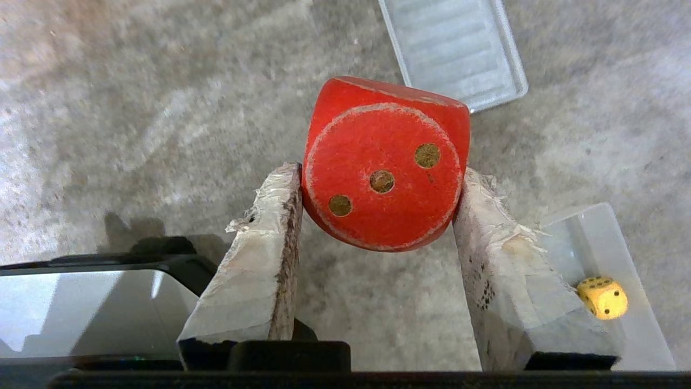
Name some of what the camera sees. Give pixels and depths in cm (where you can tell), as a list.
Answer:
- red die [384,168]
- carpet [134,107]: 60.9 cm
- clear box [637,335]

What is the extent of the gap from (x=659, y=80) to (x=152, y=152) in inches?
33.40

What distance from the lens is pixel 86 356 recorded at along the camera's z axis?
36.2 centimetres

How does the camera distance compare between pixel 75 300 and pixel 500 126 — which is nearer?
pixel 75 300

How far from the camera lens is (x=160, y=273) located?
353 mm

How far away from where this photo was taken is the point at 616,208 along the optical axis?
1.811 feet

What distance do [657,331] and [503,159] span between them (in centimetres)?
32.3

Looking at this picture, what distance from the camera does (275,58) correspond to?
586 mm

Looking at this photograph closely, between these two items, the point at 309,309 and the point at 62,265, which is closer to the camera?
the point at 62,265

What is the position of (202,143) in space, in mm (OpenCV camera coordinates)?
(-249, -92, 602)

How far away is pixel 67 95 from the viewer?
2.029 feet

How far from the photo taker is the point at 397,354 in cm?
59.0

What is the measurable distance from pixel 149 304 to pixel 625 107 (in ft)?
2.374

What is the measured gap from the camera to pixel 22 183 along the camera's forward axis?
631mm

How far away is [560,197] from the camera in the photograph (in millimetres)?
558

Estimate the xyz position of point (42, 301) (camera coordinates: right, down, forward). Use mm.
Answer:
(-318, 110, 363)

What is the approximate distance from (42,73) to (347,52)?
55.2cm
